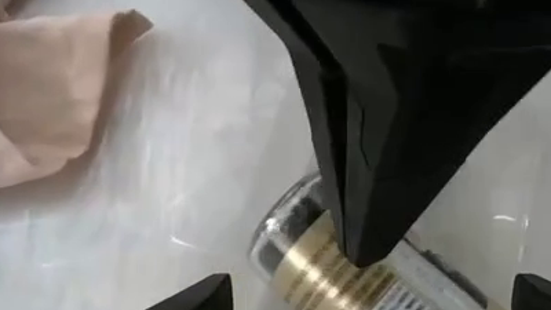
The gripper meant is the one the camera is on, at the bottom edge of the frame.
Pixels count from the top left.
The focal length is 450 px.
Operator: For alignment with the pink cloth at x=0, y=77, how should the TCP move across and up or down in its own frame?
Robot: 18.1 cm left, then 4.6 cm up.
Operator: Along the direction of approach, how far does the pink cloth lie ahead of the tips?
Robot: 13.7 cm.
